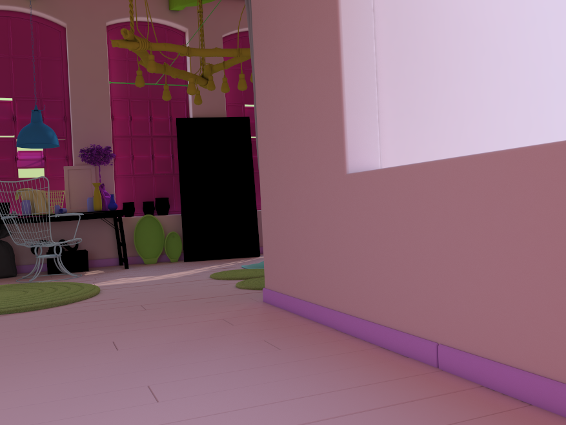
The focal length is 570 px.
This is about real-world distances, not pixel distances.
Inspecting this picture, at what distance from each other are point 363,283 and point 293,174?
42.8 inches

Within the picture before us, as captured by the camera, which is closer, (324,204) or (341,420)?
(341,420)

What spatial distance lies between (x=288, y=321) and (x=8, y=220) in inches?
199

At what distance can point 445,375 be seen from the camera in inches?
96.1

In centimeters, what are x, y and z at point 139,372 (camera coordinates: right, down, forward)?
(-68, 76, 273)

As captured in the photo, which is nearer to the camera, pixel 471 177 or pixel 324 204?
pixel 471 177

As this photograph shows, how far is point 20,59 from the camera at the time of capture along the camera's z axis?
27.0 feet

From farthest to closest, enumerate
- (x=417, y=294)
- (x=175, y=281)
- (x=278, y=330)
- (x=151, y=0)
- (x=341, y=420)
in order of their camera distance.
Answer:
(x=151, y=0), (x=175, y=281), (x=278, y=330), (x=417, y=294), (x=341, y=420)

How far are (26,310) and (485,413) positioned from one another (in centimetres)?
387

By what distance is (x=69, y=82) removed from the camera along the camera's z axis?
27.1 feet

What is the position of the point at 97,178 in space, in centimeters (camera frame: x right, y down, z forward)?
(-272, -50, 839)

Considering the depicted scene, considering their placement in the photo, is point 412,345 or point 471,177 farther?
point 412,345

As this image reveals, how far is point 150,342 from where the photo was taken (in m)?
3.33

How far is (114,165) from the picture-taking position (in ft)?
28.5

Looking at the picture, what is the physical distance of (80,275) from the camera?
7205mm

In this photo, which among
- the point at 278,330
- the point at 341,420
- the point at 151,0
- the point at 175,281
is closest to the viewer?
the point at 341,420

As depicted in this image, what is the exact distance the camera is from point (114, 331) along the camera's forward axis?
12.1 feet

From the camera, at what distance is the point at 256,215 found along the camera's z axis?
347 inches

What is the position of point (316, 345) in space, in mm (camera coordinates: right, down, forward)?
(181, 716, 3087)

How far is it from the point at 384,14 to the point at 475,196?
1.64 meters

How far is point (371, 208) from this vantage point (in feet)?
9.94

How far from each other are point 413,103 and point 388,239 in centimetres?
107

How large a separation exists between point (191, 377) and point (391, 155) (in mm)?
1763
